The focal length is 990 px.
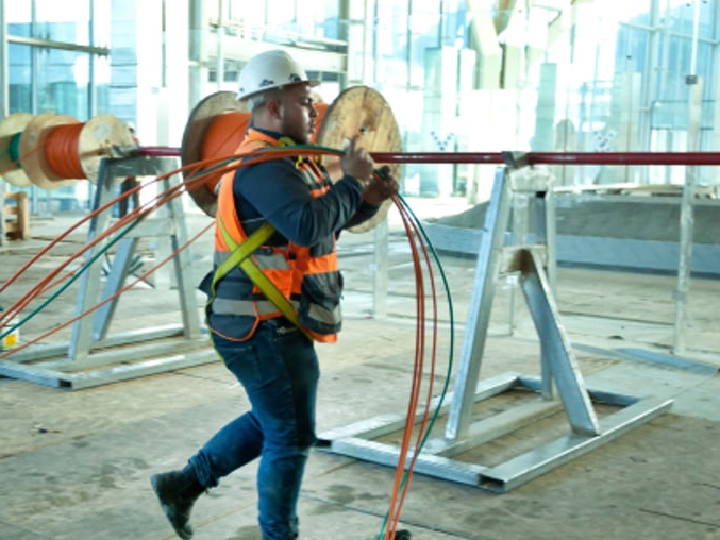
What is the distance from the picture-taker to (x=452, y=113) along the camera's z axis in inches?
587

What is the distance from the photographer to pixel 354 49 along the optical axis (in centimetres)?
2369

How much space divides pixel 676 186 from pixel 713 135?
2.94 m

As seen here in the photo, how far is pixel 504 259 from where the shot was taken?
17.2ft

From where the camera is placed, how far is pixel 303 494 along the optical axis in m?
4.64

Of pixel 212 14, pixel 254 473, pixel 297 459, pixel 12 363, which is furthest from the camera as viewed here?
pixel 212 14

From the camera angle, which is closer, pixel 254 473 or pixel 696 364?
pixel 254 473

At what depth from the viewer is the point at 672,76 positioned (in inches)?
487

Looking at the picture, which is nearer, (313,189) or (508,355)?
(313,189)

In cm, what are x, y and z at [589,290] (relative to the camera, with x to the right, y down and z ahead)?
(270, 25, 1200)

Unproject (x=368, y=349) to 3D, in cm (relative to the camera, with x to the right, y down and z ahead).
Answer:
(7, 67, 837)

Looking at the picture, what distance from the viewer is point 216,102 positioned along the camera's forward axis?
6329mm

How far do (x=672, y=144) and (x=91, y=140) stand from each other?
8.07 m

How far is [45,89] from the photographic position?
20.4 metres

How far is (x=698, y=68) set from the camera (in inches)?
424

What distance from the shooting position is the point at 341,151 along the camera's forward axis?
11.8ft

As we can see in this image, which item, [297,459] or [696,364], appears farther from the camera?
[696,364]

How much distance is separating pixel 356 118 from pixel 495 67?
972 centimetres

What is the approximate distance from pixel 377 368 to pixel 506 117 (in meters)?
7.22

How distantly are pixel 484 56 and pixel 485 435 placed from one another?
33.3 feet

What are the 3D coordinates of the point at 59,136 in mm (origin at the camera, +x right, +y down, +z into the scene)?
(-2313, -1028, 7500)

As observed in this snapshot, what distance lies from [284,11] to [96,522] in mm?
21654

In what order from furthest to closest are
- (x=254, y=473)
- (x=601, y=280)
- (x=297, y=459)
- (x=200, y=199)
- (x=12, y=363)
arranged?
(x=601, y=280), (x=12, y=363), (x=200, y=199), (x=254, y=473), (x=297, y=459)
